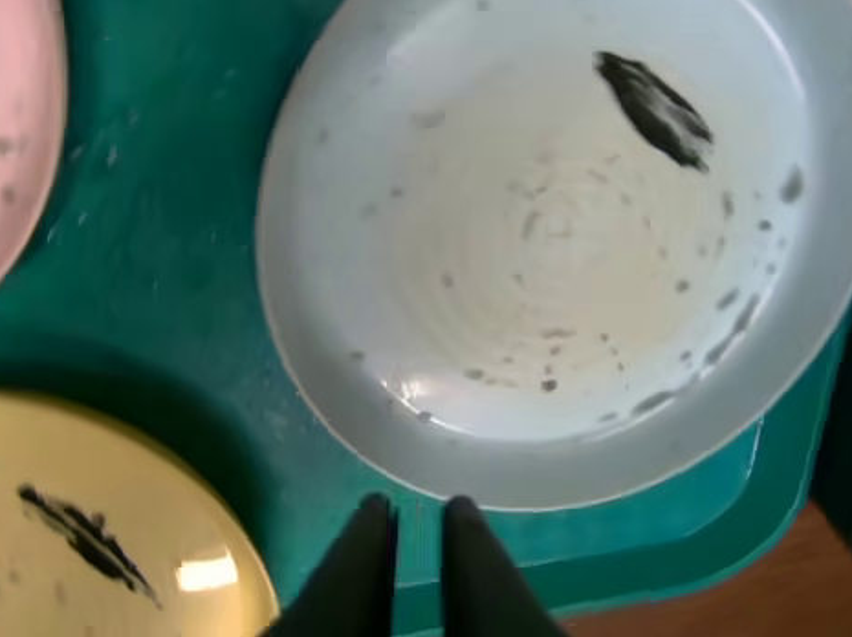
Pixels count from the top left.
Question: How far to the side of the end effector does the white plate at <556, 301> lie?
Answer: 46 mm to the right, roughly.

Question: Robot, is the tray at <120, 326> under 90 mm from your finger tips? Write 1 for yes and 0 for no.
Answer: 0

Question: Estimate how much forward motion is left before the fingertips come level with the white plate at <556, 301>.
Answer: I'd say 109 mm.

